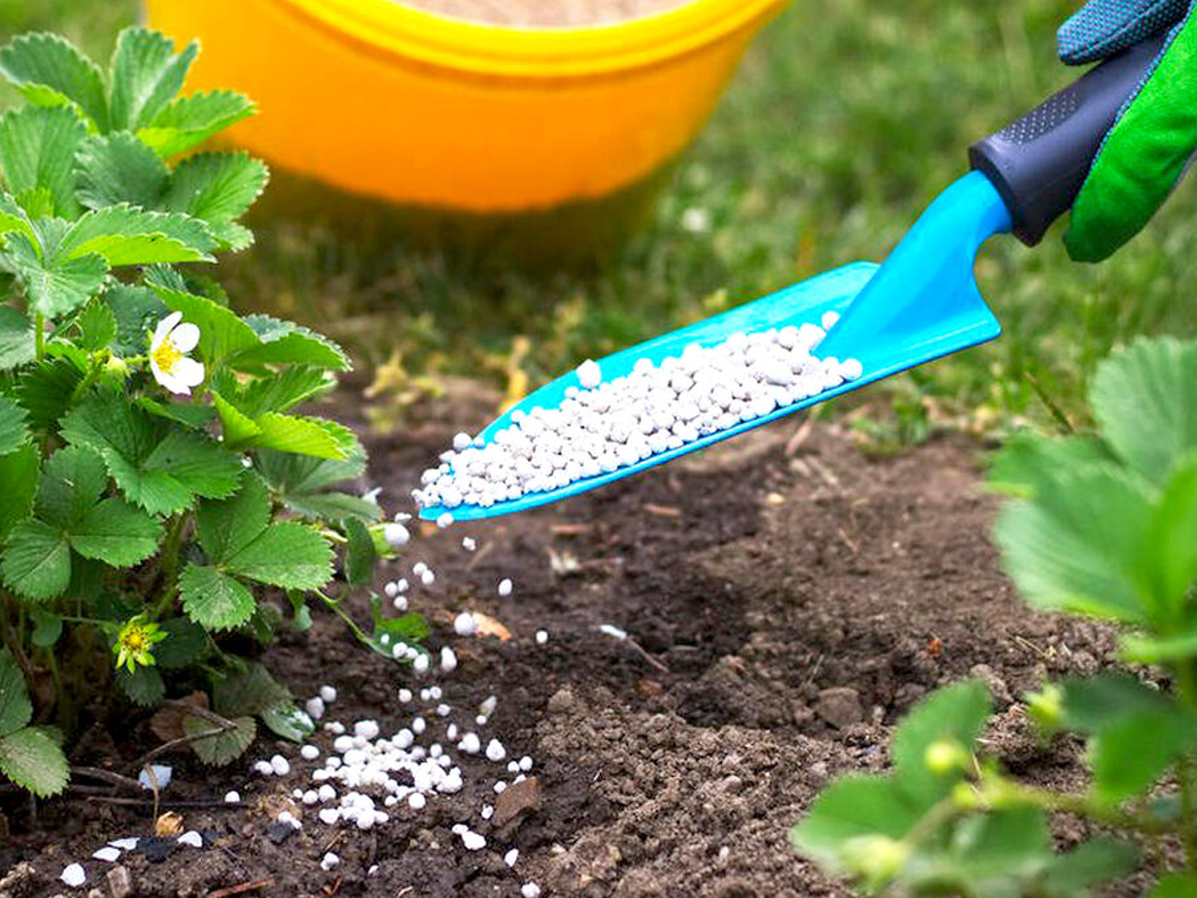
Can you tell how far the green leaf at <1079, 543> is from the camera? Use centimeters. Its depth is about 61.1 cm.
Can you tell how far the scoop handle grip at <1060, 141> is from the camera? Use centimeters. Its depth is about 83.4 cm.
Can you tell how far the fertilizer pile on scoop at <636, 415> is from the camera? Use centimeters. Its depth is about 83.6 cm.
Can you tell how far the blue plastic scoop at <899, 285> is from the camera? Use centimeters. Its depth is about 84.7 cm.
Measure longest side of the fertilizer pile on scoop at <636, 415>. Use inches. 5.7 in or so.
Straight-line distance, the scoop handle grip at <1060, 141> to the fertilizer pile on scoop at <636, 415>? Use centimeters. ~15.8 cm
